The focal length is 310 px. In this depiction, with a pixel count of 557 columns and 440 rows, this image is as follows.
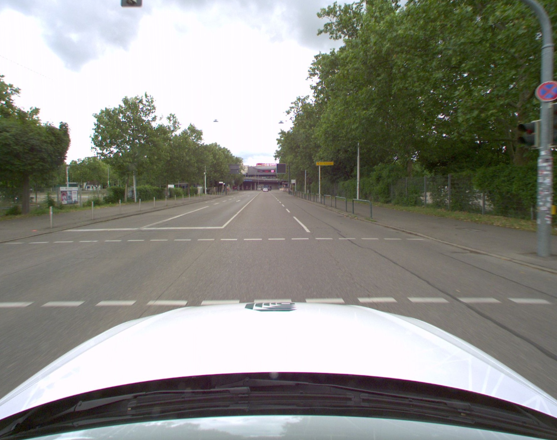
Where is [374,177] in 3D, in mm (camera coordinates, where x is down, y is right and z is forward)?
(-3630, 8108, 26134)

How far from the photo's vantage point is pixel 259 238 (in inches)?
370

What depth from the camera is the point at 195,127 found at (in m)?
51.8

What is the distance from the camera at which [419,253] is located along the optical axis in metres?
7.39

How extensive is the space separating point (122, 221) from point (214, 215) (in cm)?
480

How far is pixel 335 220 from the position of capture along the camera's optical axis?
14.9 metres

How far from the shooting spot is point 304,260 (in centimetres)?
660

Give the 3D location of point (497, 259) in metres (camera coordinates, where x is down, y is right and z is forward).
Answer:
(0.81, 4.78, 7.06)

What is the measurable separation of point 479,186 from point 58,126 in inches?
849

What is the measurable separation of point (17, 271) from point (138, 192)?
91.9ft

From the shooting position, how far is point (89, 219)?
15186 millimetres

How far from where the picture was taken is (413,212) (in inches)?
699

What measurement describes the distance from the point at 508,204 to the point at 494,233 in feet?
16.8

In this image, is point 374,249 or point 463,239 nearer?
point 374,249

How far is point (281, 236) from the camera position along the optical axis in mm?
9695

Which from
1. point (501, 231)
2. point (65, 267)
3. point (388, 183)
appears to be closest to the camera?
point (65, 267)

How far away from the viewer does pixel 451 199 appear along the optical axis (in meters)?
16.8

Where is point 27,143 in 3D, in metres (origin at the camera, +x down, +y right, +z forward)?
(-3.53, -11.71, 13.43)

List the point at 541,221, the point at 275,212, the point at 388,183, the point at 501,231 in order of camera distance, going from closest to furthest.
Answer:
the point at 501,231 < the point at 541,221 < the point at 275,212 < the point at 388,183

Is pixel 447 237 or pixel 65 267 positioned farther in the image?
pixel 447 237

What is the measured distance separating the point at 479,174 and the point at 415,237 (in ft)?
22.8

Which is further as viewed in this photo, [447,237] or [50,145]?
[50,145]

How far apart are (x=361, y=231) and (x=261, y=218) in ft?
19.9
